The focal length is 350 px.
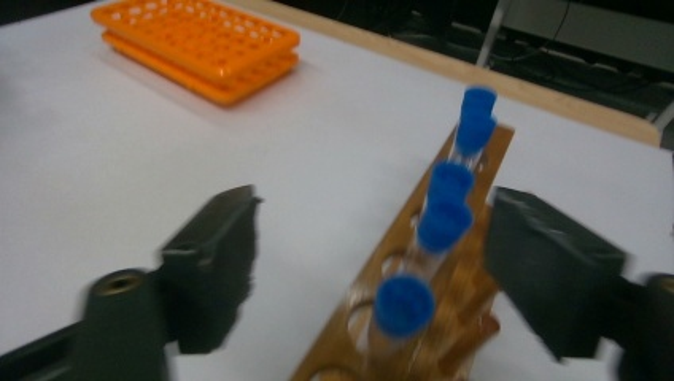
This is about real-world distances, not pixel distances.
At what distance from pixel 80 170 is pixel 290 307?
0.23m

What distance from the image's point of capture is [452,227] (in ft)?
0.36

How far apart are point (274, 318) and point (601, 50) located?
5.740 feet

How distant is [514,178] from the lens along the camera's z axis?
31.5cm

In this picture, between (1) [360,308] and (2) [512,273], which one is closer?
(2) [512,273]

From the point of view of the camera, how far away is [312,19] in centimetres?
59.3

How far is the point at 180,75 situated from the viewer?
375mm

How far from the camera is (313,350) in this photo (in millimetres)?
129

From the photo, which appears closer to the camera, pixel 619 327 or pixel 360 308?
pixel 619 327

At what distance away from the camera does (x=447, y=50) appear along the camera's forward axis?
74.68 inches

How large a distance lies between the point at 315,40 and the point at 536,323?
19.30 inches

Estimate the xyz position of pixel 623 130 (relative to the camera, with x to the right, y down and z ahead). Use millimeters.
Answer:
(343, -70, 408)

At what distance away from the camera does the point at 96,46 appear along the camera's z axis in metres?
0.46

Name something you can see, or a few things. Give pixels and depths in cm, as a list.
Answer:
- wooden rack [468,289]: 22.1 cm
- empty orange tube rack [197,48]: 36.3 cm

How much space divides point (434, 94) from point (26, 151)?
418 millimetres

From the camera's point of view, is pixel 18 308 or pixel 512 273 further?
pixel 18 308

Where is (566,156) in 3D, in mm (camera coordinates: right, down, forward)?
(228, -33, 339)

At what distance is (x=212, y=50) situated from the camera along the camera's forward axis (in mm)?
362
